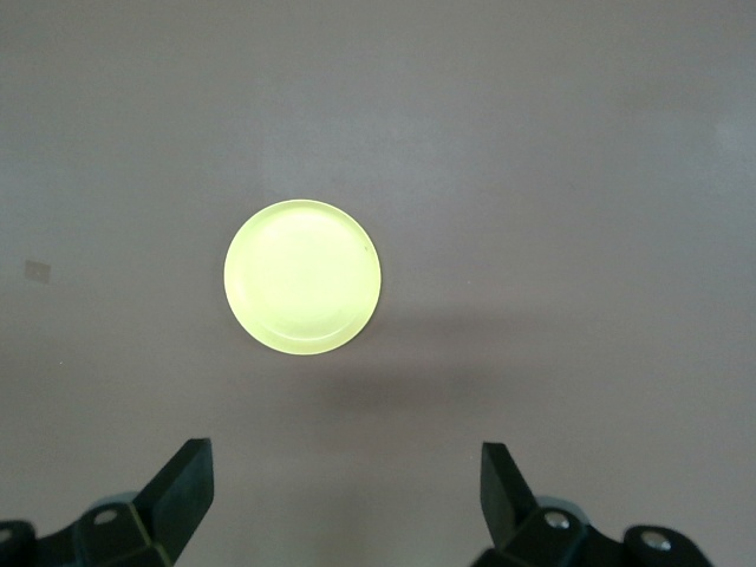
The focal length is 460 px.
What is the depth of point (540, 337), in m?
0.57
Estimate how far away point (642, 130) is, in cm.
54.4
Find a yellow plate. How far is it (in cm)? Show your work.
Pixel: (302, 268)
Endpoints: (225, 277), (379, 277)
Size in the image = 379 - 225 = 154 px
Physical size ~ 18.6 cm
Depth = focal length * physical size / size in the image = 460 * 18.6 / 154 = 55.6 cm
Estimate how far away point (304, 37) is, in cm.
52.7
